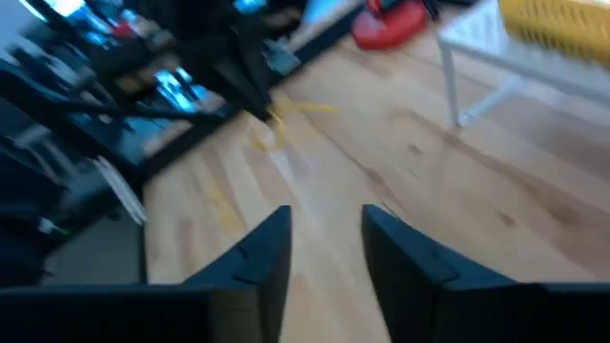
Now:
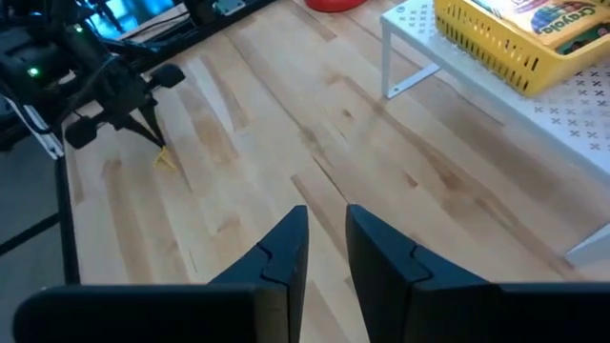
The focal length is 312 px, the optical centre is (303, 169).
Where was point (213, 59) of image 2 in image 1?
hidden
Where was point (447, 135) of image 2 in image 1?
[545, 158]
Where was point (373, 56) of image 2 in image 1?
[435, 85]
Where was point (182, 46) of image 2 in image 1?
[244, 107]
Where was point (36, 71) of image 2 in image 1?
moved
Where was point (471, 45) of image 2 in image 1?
[559, 42]
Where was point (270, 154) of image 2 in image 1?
[333, 202]
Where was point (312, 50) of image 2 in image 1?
[368, 90]
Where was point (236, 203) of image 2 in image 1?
[301, 257]
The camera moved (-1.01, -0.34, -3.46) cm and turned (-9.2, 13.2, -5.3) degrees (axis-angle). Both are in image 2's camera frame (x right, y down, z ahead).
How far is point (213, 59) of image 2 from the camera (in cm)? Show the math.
Match in image 1: hidden, so can't triangulate
Estimated depth ≈ 61.3 cm
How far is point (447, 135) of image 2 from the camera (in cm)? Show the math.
Match in image 1: (545, 158)
Lens distortion: small
Corrected for the turn = (545, 158) rotated by (9.2, -13.2, 5.3) degrees = (450, 129)
Shift in y = 129 − 135 = -6 px, too small to triangulate
Estimated depth ≈ 42.0 cm
